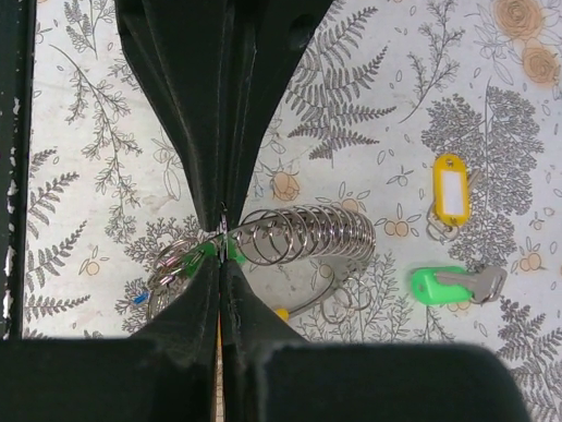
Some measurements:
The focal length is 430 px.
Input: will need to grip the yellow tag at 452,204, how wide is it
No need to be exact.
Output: About 2 cm.
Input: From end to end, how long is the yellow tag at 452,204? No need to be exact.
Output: Estimated 5 cm.
